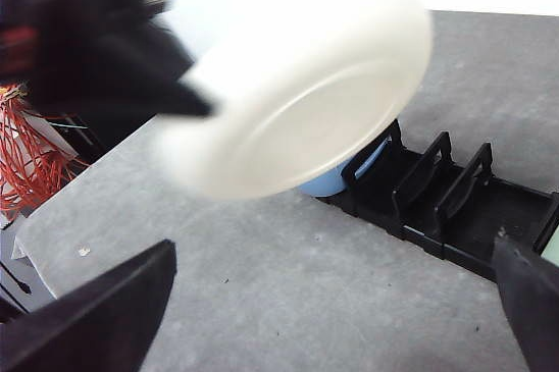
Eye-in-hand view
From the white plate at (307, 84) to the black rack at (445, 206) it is 0.257 m.
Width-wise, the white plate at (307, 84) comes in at 0.181 m.
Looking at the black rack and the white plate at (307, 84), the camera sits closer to the white plate.
